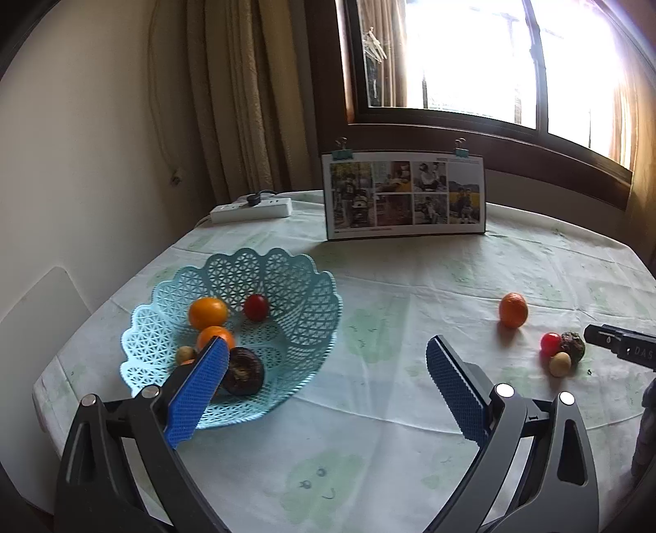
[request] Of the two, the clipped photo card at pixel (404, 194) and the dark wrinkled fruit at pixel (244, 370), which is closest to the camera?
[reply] The dark wrinkled fruit.
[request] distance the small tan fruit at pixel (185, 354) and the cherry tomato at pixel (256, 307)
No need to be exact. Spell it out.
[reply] Ninety-two millimetres.
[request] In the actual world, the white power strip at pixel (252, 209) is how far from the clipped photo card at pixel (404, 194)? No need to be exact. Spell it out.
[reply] Three hundred ten millimetres.
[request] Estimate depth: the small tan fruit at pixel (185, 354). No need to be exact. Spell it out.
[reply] Two hundred one millimetres.
